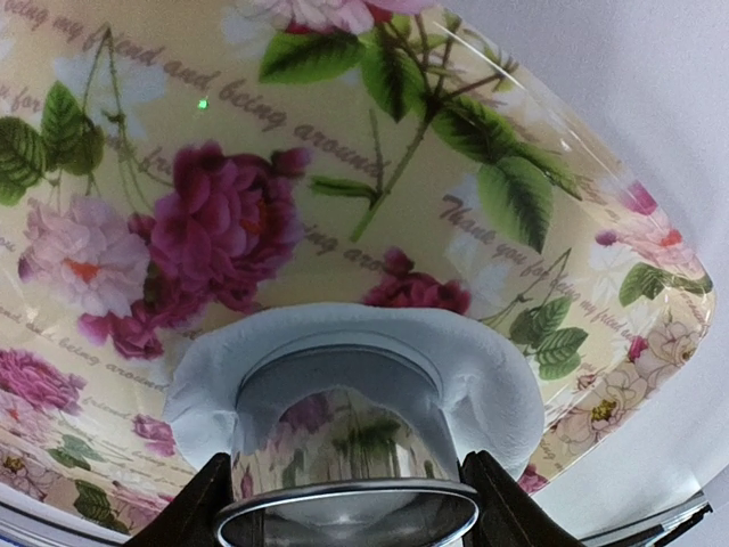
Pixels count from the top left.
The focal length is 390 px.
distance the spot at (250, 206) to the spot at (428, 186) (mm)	34
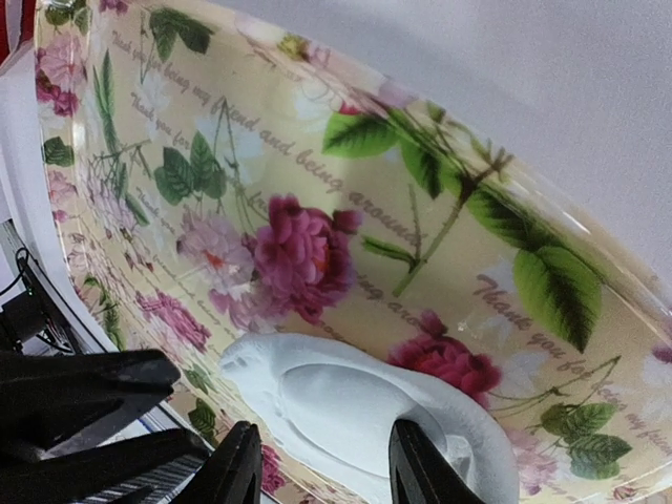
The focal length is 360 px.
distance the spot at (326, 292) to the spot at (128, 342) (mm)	182
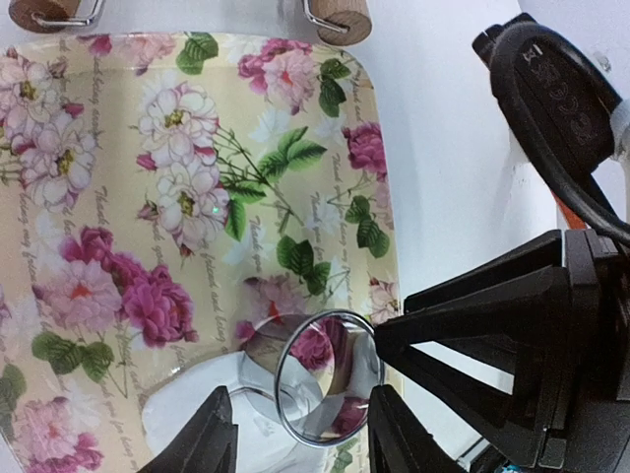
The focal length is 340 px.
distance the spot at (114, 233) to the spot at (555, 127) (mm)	155
